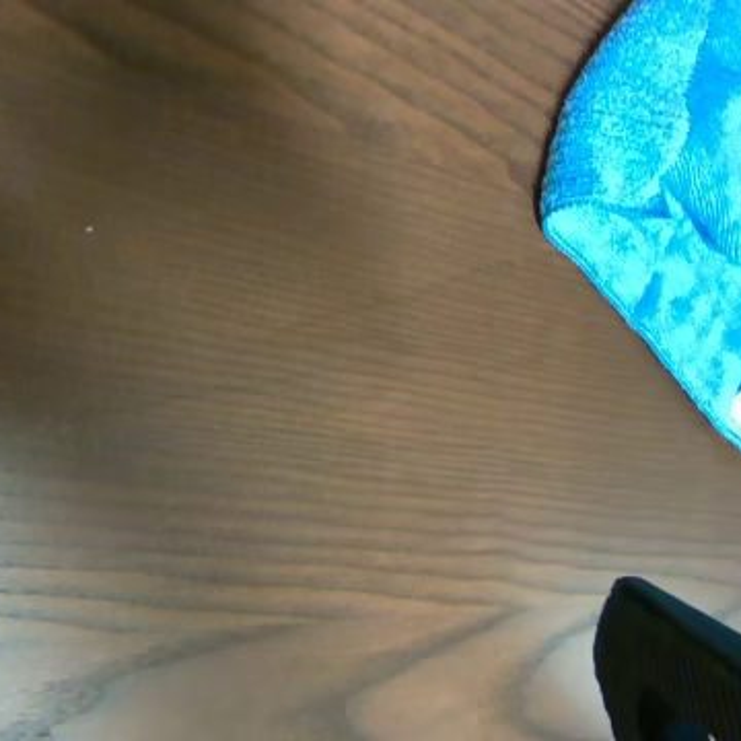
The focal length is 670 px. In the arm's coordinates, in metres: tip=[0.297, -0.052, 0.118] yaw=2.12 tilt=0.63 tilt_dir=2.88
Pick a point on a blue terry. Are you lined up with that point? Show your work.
Blue terry: pixel (702, 215)
Where the gripper would land if it went straight down: (86, 466)
Offset right in the picture ≈ 0.300 m
Offset up in the picture ≈ 0.107 m
Picture right, in the arm's axes = (cos(yaw), sin(yaw)) = (cos(2.12), sin(2.12)) = (-0.522, 0.853)
Picture up, in the arm's axes = (-sin(yaw), cos(yaw)) = (-0.853, -0.522)
Move = offset right · picture right + offset up · picture up = 0.300 · (-0.522, 0.853) + 0.107 · (-0.853, -0.522) = (-0.248, 0.200) m
New position = tip + move = (0.297, -0.052) + (-0.248, 0.200) = (0.049, 0.148) m
Distance to move = √((-0.248)² + 0.200²) = 0.319 m
Lined up (within 0.02 m)? 0.319 ≥ 0.02, so no
